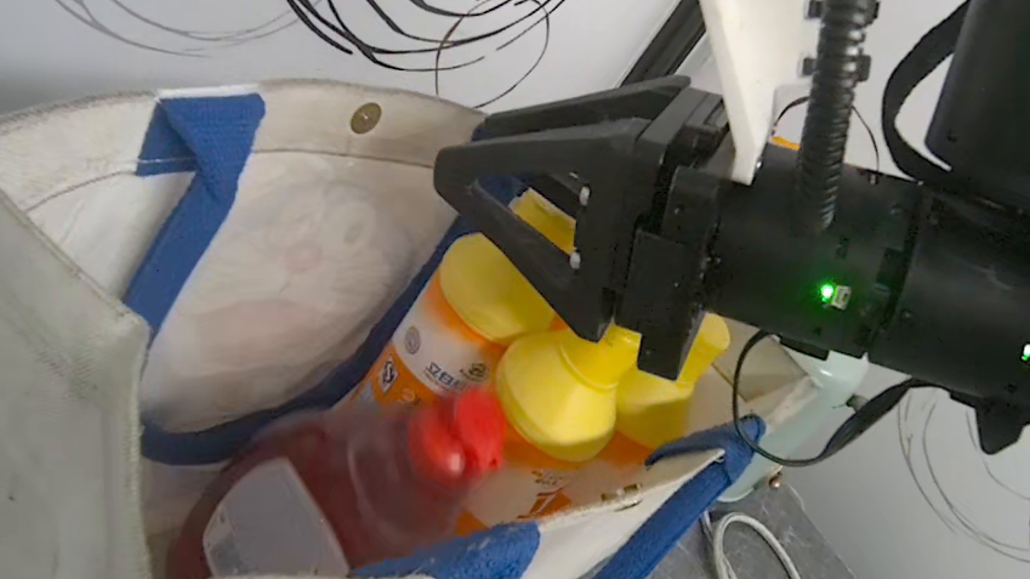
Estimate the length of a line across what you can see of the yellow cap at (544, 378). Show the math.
Real span ~ 4.8 cm
Endpoints: (498, 364), (615, 401)
Span in pixels = sqrt((615 - 498)**2 + (401 - 364)**2) = 123 px
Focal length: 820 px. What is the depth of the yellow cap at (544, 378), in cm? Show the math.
Depth = focal length * real span / span in pixels = 820 * 4.8 / 123 = 32.0 cm
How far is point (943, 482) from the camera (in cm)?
75.7
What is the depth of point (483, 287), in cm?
33.8
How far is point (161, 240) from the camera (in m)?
0.268
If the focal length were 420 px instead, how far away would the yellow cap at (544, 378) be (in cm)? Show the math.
Depth = focal length * real span / span in pixels = 420 * 4.8 / 123 = 16.4 cm
